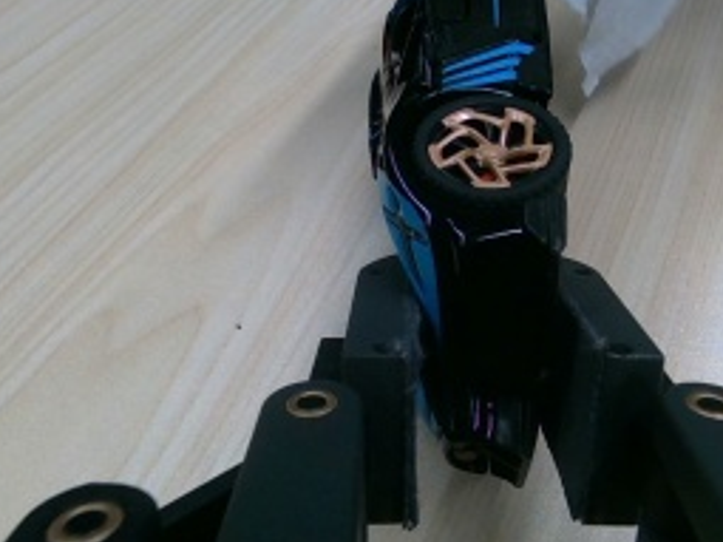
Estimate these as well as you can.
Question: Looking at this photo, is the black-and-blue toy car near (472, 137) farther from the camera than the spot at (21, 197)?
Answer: no

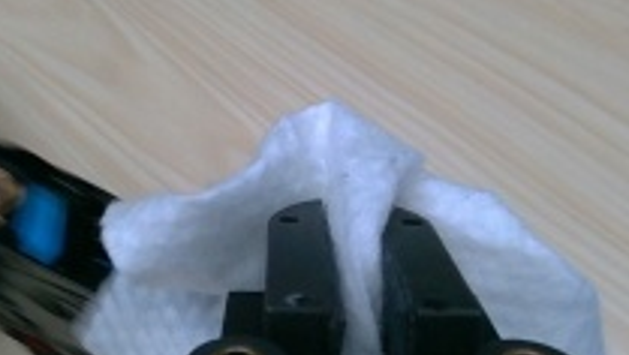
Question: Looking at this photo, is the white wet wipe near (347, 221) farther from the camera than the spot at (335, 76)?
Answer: no

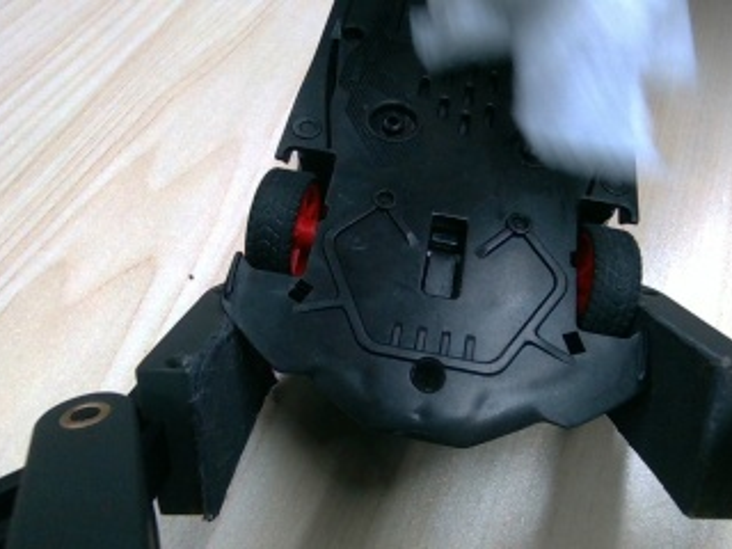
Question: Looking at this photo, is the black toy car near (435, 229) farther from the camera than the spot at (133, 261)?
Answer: no

